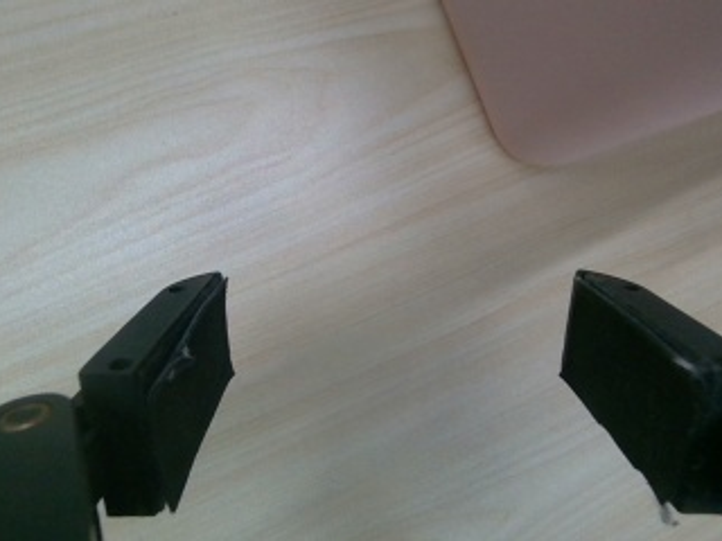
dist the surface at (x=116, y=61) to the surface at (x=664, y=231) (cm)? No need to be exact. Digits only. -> 23
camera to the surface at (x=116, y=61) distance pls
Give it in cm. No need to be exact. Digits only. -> 16
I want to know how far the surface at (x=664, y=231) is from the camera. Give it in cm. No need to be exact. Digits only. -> 21
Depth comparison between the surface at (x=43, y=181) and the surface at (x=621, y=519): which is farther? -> surface at (x=621, y=519)
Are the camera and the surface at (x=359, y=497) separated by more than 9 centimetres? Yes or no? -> yes
